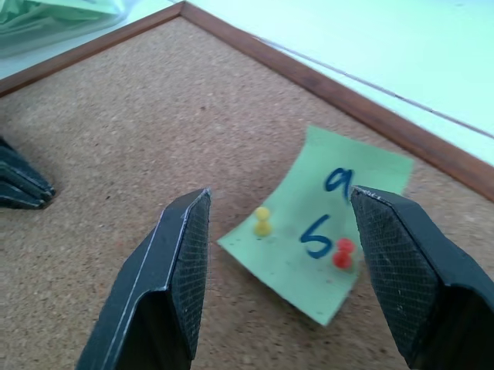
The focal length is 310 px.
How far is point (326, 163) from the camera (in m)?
0.147
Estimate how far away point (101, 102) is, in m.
0.203
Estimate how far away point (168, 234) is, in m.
0.071
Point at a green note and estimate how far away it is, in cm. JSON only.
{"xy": [309, 206], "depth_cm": 14.2}
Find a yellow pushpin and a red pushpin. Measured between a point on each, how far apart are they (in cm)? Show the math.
Yellow pushpin: pixel (263, 227), depth ≈ 13.5 cm
Red pushpin: pixel (345, 244), depth ≈ 12.7 cm
Offset across the image ≈ 3.4 cm
Depth offset = 13.5 - 12.7 = 0.8 cm
Straight-line distance = √(offset across the image² + depth offset²) = √(3.4² + 0.8²) = 3.5 cm
